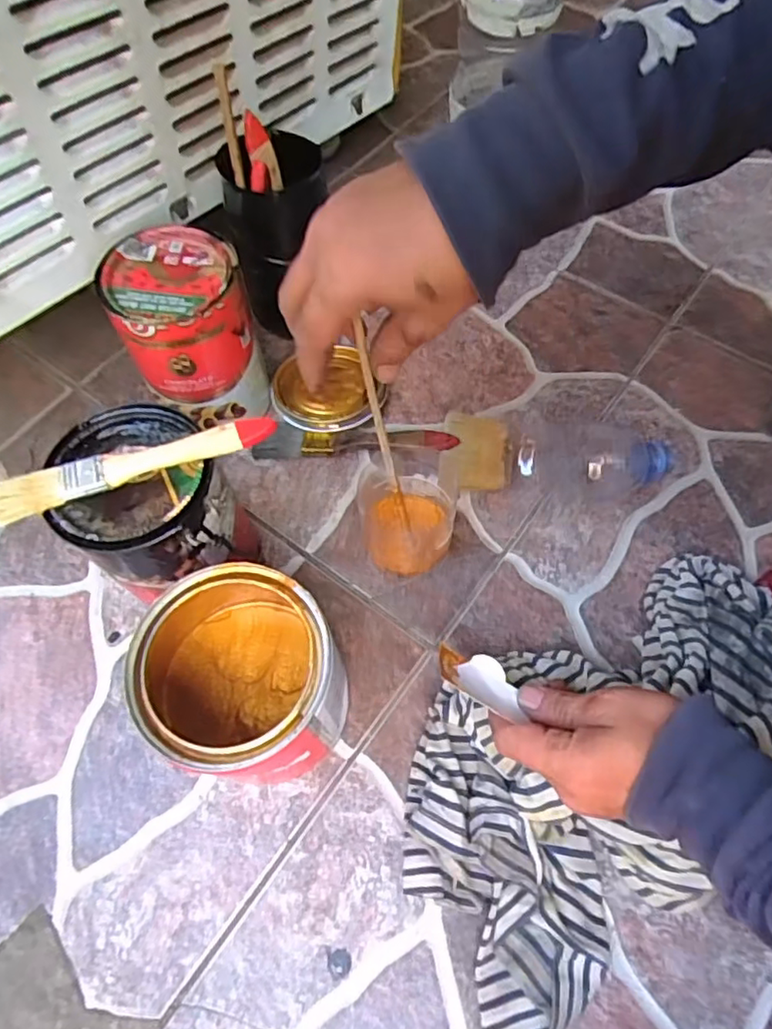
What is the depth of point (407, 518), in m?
0.429
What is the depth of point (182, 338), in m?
0.425
